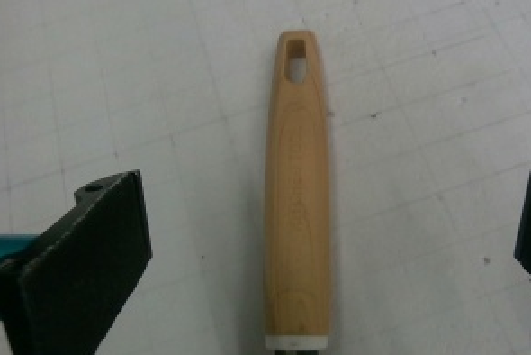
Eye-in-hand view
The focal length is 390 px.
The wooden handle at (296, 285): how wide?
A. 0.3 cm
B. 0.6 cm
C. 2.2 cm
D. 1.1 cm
C
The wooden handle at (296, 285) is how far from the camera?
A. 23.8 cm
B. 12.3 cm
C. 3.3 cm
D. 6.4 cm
B
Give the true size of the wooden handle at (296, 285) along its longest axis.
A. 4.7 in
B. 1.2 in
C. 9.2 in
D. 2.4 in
A
